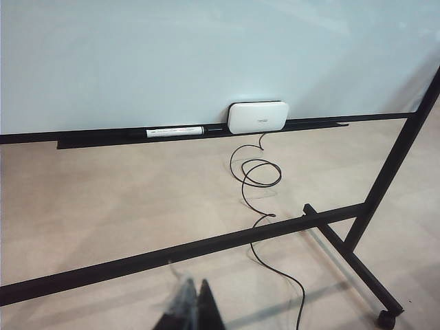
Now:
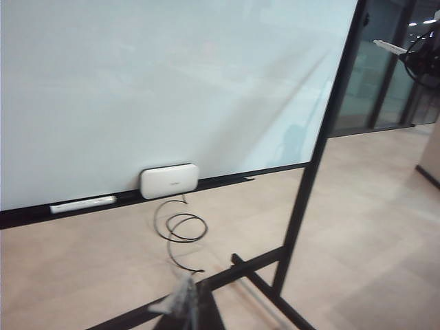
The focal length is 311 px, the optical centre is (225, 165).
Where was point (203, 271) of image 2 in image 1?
[274, 215]
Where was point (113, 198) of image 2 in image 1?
[201, 129]
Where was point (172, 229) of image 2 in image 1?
[246, 172]
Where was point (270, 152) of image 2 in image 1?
[370, 97]
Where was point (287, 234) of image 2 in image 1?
[371, 191]
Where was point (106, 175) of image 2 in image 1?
[197, 105]
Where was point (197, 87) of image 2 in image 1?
[299, 12]
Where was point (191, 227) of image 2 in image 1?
[265, 173]
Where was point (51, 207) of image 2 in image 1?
[147, 131]
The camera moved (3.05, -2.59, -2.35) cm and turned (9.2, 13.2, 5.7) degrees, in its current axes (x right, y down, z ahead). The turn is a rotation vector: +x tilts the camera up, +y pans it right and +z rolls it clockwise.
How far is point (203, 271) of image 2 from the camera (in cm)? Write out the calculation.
Match in image 1: (274, 215)
Lens distortion: small
Without the rotation = (274, 215) rotated by (-9.2, -13.2, -5.7) degrees = (210, 266)
Disparity in x = 210 - 203 = 7 px, too small to triangulate
Estimated depth ≈ 143.6 cm
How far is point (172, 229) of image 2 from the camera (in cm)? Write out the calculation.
Match in image 1: (246, 172)
Lens distortion: small
Without the rotation = (246, 172) rotated by (-9.2, -13.2, -5.7) degrees = (177, 225)
Disparity in x = 177 - 172 = 5 px, too small to triangulate
Estimated depth ≈ 169.9 cm
